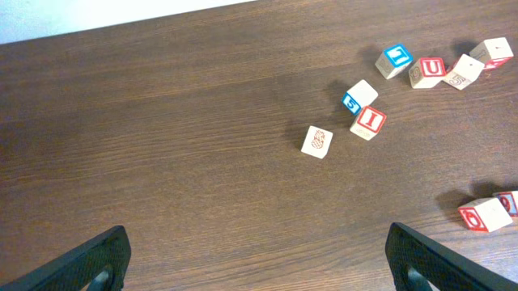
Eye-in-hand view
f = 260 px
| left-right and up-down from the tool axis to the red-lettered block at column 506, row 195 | right by 299 mm, down by 120 mm |
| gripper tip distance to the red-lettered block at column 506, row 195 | 373 mm |
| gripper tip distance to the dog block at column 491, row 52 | 447 mm |
